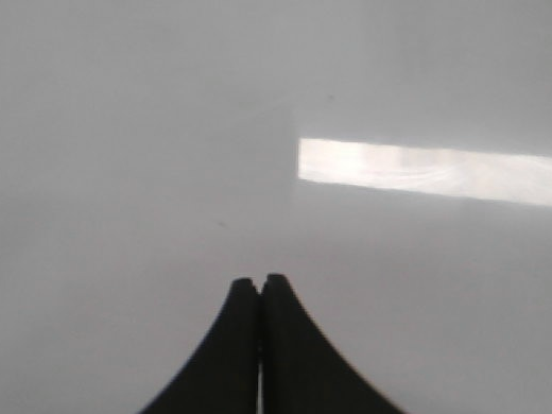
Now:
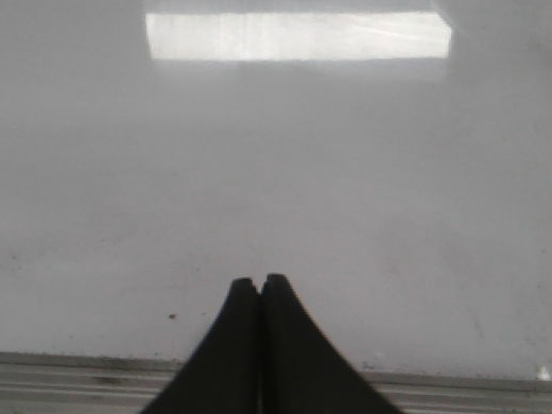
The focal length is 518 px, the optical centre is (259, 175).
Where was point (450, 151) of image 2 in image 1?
out of view
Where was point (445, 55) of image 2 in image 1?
out of view
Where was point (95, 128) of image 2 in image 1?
hidden
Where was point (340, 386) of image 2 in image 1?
on the gripper
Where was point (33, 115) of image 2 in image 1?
hidden
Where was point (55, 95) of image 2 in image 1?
hidden
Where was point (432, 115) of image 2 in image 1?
out of view
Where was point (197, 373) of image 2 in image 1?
on the gripper
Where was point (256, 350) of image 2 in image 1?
on the gripper
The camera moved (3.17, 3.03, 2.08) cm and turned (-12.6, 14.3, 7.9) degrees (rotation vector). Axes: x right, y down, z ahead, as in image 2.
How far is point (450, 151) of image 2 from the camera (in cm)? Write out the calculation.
Same point in image 1: out of view, so can't triangulate
Estimated depth ≈ 16.9 cm
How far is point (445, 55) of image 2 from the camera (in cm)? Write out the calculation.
Same point in image 1: out of view, so can't triangulate
Estimated depth ≈ 17.4 cm
